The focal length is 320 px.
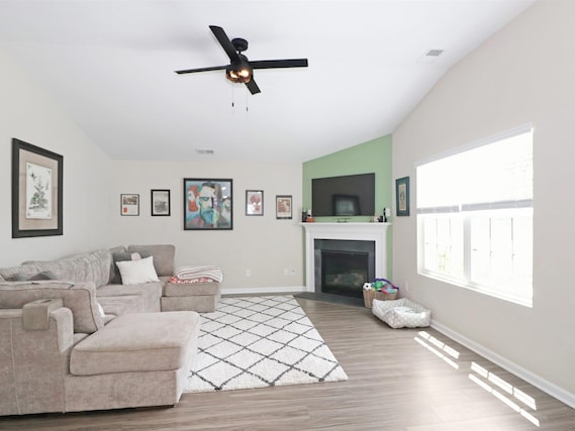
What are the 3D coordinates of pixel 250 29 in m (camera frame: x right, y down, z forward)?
(-0.32, -1.59, 2.77)

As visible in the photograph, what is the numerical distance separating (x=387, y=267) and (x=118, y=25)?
174 inches

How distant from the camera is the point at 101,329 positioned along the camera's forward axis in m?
2.40

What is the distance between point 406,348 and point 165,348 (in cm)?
229

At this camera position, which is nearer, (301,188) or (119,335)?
(119,335)

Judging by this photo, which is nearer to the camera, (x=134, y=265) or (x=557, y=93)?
(x=557, y=93)

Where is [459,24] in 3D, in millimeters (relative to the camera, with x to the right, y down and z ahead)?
(1484, -1647, 2715)

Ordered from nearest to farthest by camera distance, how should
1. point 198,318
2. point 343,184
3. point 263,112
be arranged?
1. point 198,318
2. point 263,112
3. point 343,184

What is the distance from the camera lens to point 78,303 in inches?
90.1

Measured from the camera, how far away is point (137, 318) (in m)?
2.67

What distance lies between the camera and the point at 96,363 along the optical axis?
213cm

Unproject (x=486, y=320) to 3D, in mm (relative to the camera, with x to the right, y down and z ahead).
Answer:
(1889, 995, 2973)

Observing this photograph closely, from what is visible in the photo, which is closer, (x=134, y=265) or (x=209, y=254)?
(x=134, y=265)

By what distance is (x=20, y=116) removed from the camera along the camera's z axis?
3344 mm

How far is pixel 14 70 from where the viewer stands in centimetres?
326

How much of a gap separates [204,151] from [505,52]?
431 cm

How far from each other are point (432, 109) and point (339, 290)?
126 inches

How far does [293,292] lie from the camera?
5.90 m

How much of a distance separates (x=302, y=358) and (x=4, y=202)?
315 centimetres

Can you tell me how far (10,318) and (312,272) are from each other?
14.3 ft

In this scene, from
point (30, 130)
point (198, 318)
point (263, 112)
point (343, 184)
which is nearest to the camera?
point (198, 318)

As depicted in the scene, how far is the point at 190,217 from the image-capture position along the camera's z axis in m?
5.87

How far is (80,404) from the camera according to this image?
7.02ft
